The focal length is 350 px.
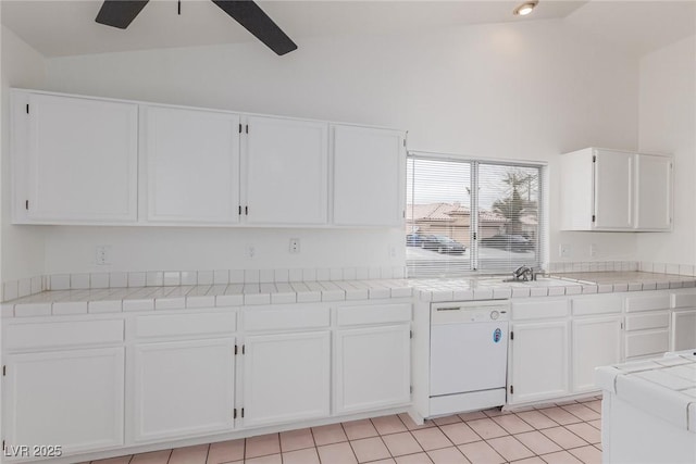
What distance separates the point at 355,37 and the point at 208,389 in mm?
2888

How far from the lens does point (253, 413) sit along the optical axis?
86.7 inches

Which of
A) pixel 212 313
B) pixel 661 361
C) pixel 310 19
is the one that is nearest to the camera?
pixel 661 361

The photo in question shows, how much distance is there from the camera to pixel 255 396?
220 centimetres

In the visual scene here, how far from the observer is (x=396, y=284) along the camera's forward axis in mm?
2709

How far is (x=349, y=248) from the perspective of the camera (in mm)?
2920

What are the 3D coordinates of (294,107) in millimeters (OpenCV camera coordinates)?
(-433, -1007, 2783)

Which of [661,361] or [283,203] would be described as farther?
[283,203]

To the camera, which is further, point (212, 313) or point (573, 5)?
point (573, 5)

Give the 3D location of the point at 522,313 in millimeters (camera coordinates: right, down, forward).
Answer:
(1321, 617, 2617)

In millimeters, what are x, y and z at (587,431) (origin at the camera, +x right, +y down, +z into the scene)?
(1657, 1382, 2389)

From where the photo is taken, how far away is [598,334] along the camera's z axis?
2.80 m

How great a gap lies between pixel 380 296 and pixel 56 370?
1.94 meters

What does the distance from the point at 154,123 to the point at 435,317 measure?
7.41 feet

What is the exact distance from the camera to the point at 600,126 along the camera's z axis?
3691mm

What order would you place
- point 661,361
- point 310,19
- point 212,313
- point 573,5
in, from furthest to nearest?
point 573,5 > point 310,19 > point 212,313 > point 661,361

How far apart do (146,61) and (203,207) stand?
1.19m

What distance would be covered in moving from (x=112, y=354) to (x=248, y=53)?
2281 mm

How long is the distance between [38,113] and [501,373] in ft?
11.4

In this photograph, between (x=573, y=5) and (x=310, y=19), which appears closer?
(x=310, y=19)

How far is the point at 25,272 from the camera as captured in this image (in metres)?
2.12

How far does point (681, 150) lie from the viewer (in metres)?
3.46

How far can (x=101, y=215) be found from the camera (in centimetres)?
214
